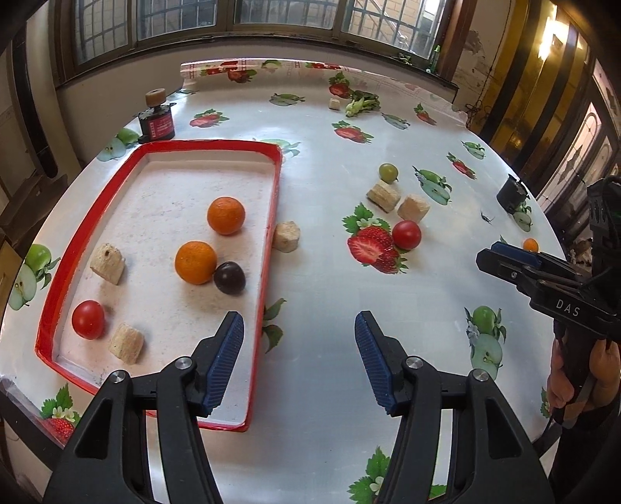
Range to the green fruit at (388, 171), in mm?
around 295 mm

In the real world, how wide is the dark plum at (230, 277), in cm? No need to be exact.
around 3 cm

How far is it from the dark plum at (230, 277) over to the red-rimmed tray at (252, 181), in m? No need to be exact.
around 0.15 m

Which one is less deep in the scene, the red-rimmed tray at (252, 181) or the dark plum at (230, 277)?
the dark plum

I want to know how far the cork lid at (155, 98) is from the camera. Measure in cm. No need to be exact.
around 26 cm

